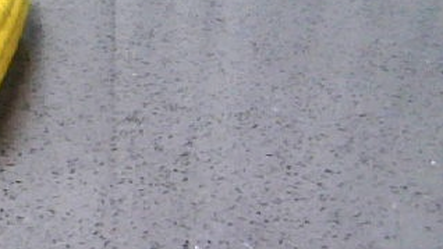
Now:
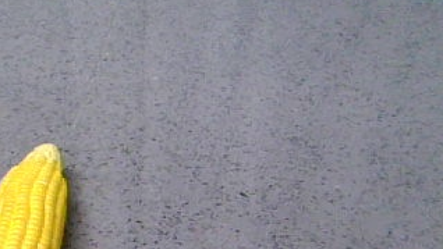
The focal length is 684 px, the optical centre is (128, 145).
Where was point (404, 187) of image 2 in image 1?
[388, 14]
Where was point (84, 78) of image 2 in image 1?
out of view
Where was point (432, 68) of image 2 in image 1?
out of view
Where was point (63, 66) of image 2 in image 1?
out of view
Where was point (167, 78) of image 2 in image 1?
out of view
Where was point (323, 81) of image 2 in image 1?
out of view
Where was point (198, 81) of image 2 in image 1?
out of view
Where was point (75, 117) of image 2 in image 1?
out of view
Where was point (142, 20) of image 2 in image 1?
out of view
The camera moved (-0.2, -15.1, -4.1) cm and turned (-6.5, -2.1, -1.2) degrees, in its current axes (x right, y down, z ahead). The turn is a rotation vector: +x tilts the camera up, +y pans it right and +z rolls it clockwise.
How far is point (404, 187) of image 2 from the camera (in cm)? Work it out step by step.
In image 1: (388, 14)
Lens distortion: small
With the camera's turn undone = (388, 14) rotated by (6.5, 2.1, 1.2) degrees = (429, -65)
Parallax in y = -65 - 187 = -252 px
Pixels from centre = -65 - 145 = -210 px
Depth = (focal length * move down - pixels from centre * move ahead) / parallax = (684 * (-15.1) - (-210) * (-4.1)) / (-252) = (-10328.4 - 861) / (-252) = -11189.4 / (-252) = 44.4 cm
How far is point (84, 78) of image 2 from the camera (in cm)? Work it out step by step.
In image 1: out of view, so can't triangulate
Depth by eye: about 54.3 cm
